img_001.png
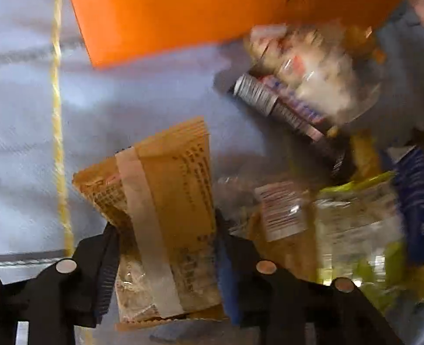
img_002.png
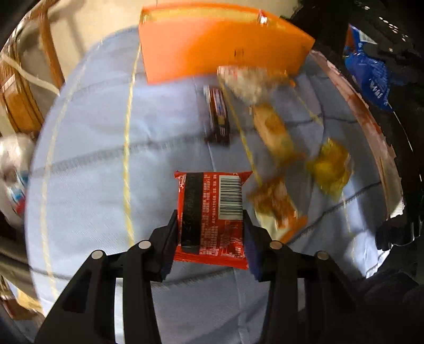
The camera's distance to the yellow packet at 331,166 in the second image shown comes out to 7.0in.
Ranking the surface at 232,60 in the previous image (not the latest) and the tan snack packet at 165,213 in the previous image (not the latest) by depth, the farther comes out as the surface at 232,60 in the previous image (not the latest).
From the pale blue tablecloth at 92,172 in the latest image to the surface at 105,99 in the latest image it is 5.9in.
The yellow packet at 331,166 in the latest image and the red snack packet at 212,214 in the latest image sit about 7.3in from each other.
